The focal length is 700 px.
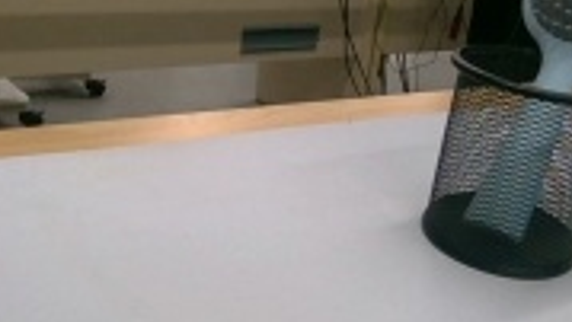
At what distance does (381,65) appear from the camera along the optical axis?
1.840 metres

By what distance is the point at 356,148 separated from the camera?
49.0 centimetres

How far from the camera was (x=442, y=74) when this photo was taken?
75.12 inches

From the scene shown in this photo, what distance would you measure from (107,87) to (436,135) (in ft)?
6.273

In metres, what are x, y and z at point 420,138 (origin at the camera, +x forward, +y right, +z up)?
(0.520, 0.098, 0.017)

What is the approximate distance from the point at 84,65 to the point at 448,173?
4.125ft

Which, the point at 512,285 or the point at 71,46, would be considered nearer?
the point at 512,285

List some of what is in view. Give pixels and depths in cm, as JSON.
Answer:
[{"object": "cup", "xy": [528, 183], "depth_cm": 33.9}]

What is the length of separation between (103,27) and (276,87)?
0.834 m

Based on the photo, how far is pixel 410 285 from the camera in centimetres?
34.0

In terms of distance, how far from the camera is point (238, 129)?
1.800 ft

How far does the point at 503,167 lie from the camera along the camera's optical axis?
0.341 m

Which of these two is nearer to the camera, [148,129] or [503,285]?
[503,285]

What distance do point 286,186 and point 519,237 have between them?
13.9 cm

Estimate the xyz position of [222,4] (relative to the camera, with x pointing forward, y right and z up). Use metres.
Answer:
(1.572, -0.148, 0.357)

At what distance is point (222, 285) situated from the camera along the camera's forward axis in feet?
1.056

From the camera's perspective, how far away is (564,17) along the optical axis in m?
0.369

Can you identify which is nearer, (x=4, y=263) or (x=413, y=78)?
(x=4, y=263)
